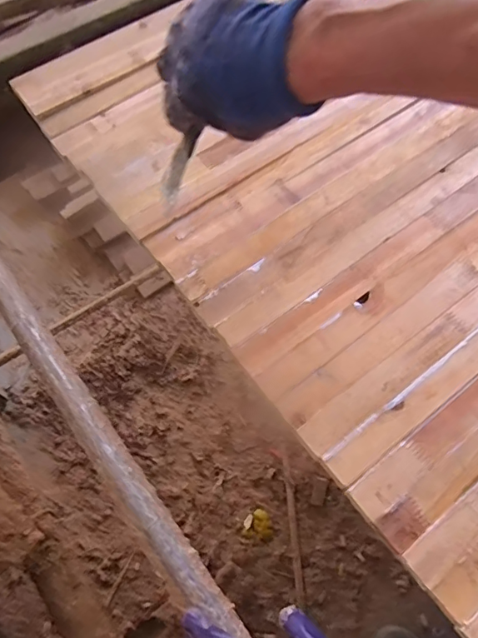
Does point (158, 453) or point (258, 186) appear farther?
point (158, 453)

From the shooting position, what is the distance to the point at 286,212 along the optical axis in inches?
21.90

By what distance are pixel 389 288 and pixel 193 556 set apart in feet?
1.06

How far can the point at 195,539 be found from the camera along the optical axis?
45.86 inches

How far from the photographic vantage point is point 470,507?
0.43 metres

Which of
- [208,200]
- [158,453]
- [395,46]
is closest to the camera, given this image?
[395,46]

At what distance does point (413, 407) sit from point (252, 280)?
0.20 meters

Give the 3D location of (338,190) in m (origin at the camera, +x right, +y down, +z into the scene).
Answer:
(0.116, -0.150, 0.571)

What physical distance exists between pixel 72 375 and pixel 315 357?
24.3 centimetres

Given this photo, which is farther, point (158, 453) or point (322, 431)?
point (158, 453)

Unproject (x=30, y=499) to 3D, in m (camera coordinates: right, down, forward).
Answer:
(-0.429, 0.370, 1.003)

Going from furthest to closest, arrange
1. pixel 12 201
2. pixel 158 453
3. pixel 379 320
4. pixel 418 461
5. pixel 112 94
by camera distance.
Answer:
1. pixel 12 201
2. pixel 158 453
3. pixel 112 94
4. pixel 379 320
5. pixel 418 461

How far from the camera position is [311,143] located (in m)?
0.60

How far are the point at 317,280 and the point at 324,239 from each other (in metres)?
0.05

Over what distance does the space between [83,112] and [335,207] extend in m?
0.34

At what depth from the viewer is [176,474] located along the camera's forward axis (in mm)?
1226

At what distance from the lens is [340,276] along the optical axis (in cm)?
52.0

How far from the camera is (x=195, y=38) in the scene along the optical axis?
332mm

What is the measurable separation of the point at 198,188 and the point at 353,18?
311 mm

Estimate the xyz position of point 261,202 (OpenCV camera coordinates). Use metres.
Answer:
(0.026, -0.133, 0.561)

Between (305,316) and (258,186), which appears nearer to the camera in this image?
(305,316)

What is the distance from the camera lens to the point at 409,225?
549 mm

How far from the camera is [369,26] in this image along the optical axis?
0.27 meters
